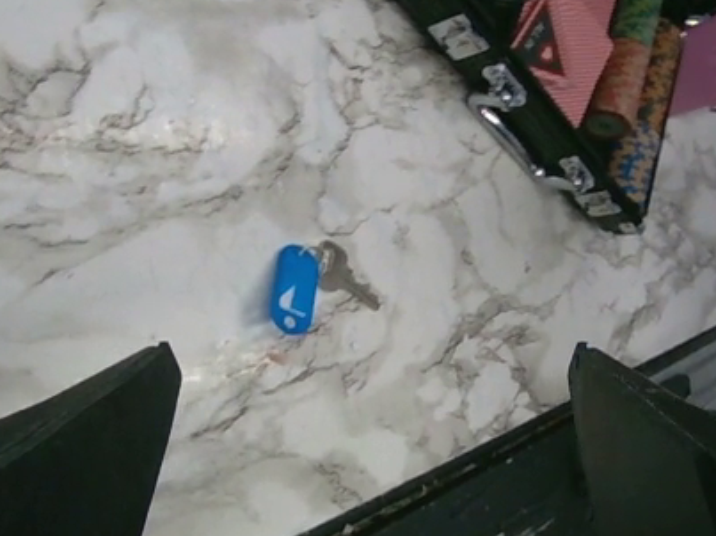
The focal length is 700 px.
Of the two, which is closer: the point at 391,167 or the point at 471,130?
the point at 391,167

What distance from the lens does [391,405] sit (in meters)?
0.393

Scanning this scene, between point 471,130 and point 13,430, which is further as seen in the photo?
point 471,130

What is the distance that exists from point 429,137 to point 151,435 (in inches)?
12.20

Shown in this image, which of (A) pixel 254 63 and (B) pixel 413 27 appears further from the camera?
(B) pixel 413 27

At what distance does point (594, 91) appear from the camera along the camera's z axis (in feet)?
1.643

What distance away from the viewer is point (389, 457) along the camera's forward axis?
15.41 inches

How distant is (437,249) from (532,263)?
10.4 cm

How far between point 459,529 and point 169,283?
253 millimetres

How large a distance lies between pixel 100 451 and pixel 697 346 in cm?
70.5

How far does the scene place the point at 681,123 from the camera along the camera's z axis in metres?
0.676

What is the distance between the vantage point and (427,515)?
414 mm

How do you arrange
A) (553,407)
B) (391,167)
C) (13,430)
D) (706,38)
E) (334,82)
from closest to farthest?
1. (13,430)
2. (334,82)
3. (391,167)
4. (553,407)
5. (706,38)

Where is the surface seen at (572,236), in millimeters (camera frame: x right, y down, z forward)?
(167, -24, 530)

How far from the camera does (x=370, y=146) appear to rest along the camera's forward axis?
15.07 inches

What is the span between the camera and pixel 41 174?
10.51 inches

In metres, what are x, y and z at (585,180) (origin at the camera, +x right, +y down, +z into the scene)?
(0.157, -0.060, 0.470)

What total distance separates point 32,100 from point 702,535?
262mm

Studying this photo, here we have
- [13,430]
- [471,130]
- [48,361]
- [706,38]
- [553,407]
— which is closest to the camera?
[13,430]

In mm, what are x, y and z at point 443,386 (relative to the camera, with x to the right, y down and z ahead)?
(53, 72, 423)

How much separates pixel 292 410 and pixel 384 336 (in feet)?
0.238

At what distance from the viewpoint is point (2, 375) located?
0.257m

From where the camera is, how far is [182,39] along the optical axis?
0.306m
